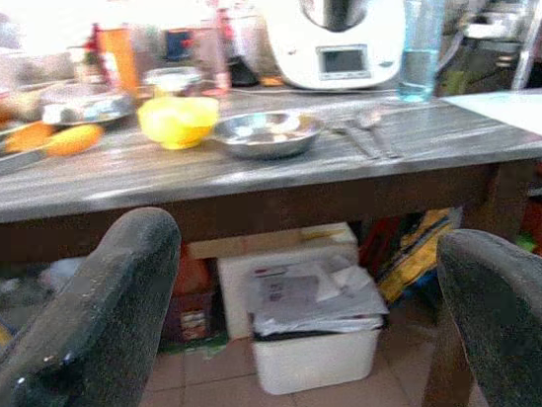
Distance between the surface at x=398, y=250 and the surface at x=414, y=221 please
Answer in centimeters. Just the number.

8.8

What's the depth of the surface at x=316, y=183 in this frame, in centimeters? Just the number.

48.0

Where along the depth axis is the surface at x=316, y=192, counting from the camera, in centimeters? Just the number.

50.9

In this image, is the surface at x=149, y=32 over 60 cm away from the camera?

yes

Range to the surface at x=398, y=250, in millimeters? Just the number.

1053

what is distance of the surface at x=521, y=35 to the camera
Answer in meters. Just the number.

0.857

